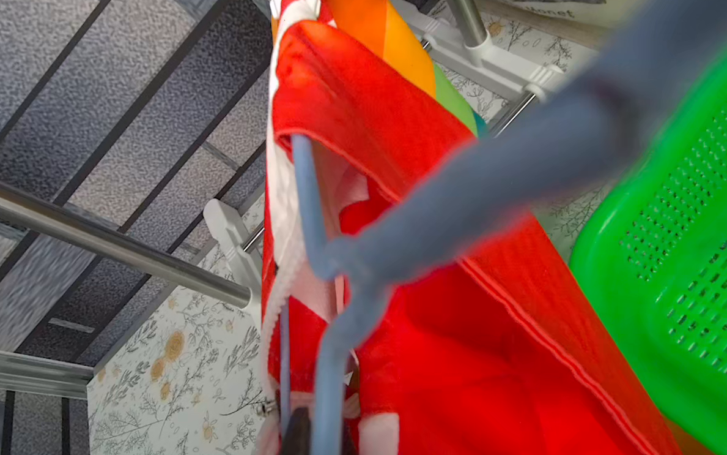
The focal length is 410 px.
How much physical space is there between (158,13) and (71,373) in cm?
56.7

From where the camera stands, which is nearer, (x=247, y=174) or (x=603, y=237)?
(x=603, y=237)

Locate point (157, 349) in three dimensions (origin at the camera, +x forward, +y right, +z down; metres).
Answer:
(0.593, -0.307, 0.168)

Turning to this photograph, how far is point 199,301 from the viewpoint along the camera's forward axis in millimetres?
587

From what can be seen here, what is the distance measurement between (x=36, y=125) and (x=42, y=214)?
227 mm

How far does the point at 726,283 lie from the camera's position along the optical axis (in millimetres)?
323

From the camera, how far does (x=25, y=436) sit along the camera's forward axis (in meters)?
0.565

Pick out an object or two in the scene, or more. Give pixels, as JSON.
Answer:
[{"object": "hanger", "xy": [480, 187]}]

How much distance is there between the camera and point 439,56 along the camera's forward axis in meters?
0.506

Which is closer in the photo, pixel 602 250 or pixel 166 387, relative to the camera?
pixel 602 250

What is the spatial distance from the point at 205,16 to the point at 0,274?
1.385ft

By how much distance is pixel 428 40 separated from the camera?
1.640 feet

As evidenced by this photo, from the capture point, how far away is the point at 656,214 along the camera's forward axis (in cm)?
29.3

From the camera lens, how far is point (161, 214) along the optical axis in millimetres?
581

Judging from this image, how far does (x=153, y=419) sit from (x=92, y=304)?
0.199 metres

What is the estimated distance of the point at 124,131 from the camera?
483mm

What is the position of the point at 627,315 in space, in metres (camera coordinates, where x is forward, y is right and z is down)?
(0.298, 0.168, 0.051)

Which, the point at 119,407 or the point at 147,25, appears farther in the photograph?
the point at 119,407
